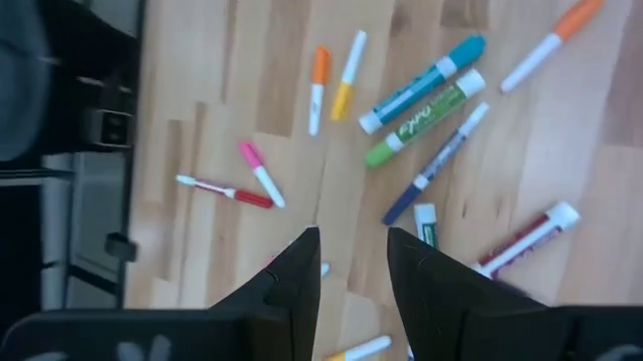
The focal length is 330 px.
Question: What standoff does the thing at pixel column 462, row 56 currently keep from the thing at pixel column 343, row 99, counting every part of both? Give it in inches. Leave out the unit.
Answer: 0.8

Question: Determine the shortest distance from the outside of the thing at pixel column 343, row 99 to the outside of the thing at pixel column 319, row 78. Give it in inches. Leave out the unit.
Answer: 0.5

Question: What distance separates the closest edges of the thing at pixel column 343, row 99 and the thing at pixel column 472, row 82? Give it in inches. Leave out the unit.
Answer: 1.7

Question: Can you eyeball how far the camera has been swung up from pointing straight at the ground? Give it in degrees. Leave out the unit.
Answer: 22

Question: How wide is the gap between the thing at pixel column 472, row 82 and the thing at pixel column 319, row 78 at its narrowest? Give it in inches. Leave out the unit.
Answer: 2.3

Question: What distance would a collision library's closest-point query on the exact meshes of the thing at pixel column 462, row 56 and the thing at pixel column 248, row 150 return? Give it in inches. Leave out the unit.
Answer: 4.5

